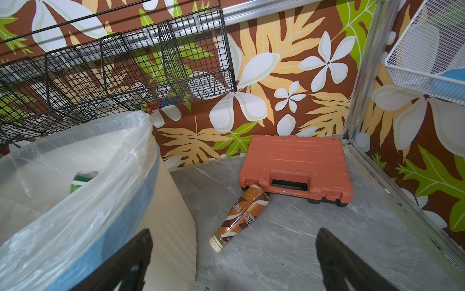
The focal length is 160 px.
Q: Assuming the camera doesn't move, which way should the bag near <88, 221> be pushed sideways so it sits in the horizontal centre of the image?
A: Right.
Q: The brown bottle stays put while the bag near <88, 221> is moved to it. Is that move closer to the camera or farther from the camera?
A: Farther.
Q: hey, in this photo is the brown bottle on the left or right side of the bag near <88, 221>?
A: Right.
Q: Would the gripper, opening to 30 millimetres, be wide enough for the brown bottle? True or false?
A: False.
